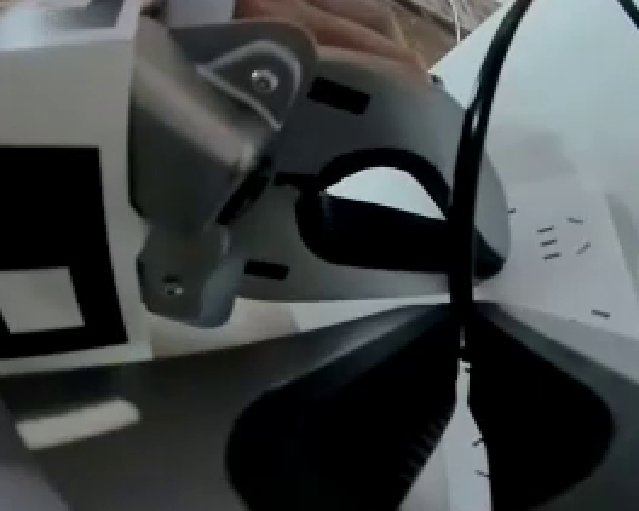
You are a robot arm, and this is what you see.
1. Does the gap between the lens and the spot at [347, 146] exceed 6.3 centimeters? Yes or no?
Yes
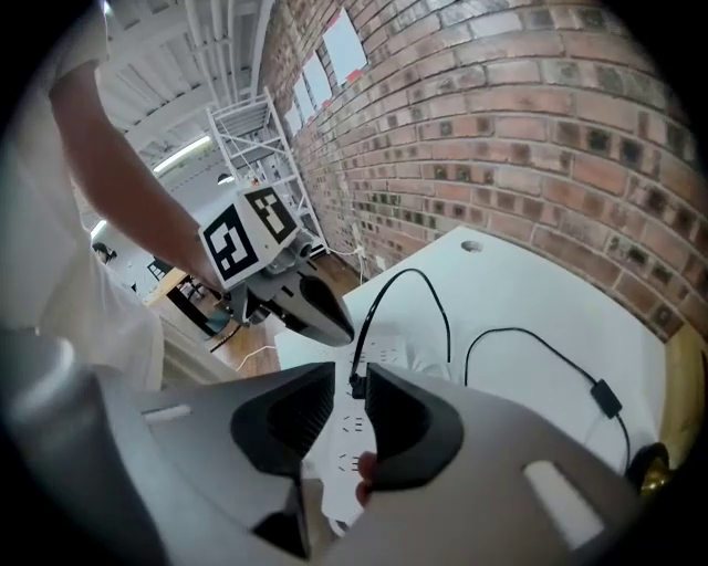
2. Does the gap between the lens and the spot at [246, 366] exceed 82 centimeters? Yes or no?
Yes
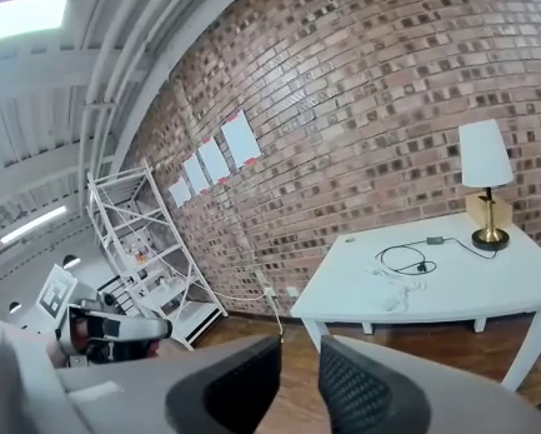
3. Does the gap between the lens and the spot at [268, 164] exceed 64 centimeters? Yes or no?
Yes
